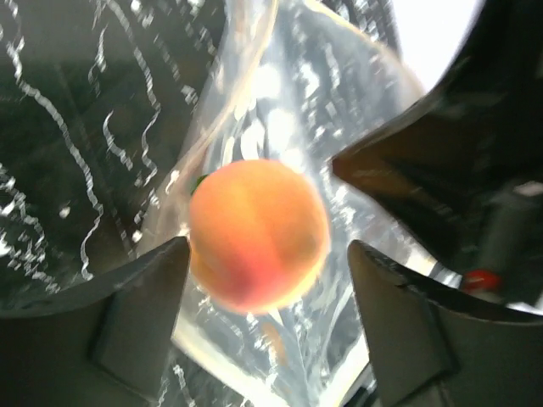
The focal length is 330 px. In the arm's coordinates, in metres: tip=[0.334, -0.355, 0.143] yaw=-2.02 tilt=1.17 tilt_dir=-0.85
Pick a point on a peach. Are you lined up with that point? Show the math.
Peach: pixel (259, 220)
Going straight down, the gripper lands at: (268, 249)
Offset right in the picture ≈ -0.004 m
Offset up in the picture ≈ 0.013 m
Picture right, in the arm's axes = (cos(yaw), sin(yaw)) = (cos(-2.02), sin(-2.02)) = (-0.434, -0.901)
Picture up, in the arm's axes = (-sin(yaw), cos(yaw)) = (0.901, -0.434)
Move = offset right · picture right + offset up · picture up = -0.004 · (-0.434, -0.901) + 0.013 · (0.901, -0.434) = (0.013, -0.002) m
Target = tip + move = (0.334, -0.355) + (0.013, -0.002) = (0.347, -0.357) m
Distance to move = √(0.013² + (-0.002)²) = 0.013 m
Lined up (within 0.02 m)? 0.013 < 0.02, so yes
